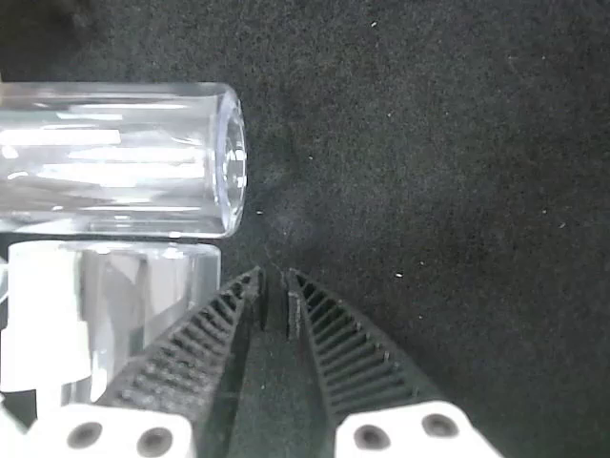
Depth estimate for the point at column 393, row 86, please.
0.151 m.
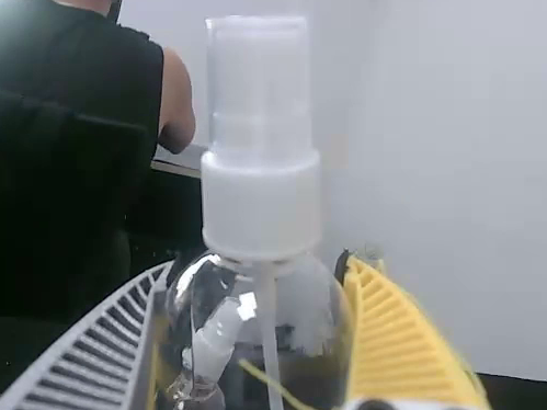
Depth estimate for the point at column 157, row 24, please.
1.450 m.
